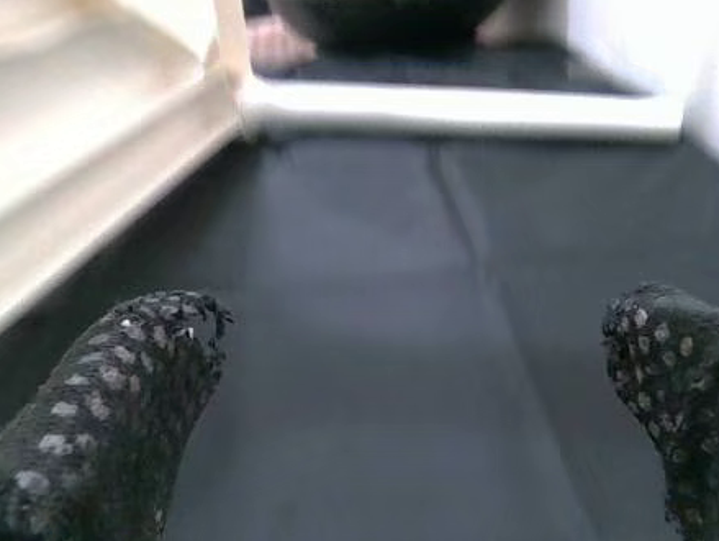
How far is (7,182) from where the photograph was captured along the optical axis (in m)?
0.342

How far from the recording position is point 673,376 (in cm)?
8.4

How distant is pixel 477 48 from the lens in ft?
2.744

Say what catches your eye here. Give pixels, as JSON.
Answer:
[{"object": "mat", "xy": [416, 256]}]

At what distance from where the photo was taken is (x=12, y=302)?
34.9 centimetres

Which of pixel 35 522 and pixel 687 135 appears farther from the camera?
pixel 687 135

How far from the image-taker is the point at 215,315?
10.1 centimetres

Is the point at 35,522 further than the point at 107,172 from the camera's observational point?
No

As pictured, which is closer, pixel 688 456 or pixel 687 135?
pixel 688 456

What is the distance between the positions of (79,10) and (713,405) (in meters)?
0.400

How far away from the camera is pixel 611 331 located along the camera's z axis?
10.1 cm

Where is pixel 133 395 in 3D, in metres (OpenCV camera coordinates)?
(-0.025, 0.014, 0.074)

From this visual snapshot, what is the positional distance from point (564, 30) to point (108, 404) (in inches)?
32.25

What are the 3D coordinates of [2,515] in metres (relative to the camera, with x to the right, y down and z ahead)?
(-0.030, 0.021, 0.057)

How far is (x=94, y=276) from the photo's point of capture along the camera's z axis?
1.350 ft

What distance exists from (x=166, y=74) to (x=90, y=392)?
45.5 centimetres

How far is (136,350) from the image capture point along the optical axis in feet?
0.258
